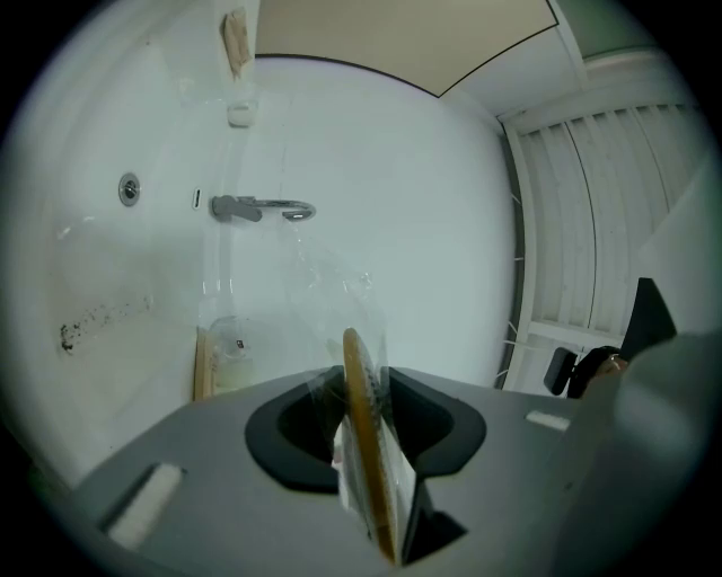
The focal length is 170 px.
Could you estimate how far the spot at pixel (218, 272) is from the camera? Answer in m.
Approx. 0.375 meters.
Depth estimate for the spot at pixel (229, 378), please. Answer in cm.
Approx. 32.8 centimeters.
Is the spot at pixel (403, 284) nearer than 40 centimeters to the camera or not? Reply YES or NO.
NO.
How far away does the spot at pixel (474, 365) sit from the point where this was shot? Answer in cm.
Approx. 96.7 centimeters.
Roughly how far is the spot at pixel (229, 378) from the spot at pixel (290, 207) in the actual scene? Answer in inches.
Approx. 18.0 inches.
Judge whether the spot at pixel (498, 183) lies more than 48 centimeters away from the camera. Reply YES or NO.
YES.
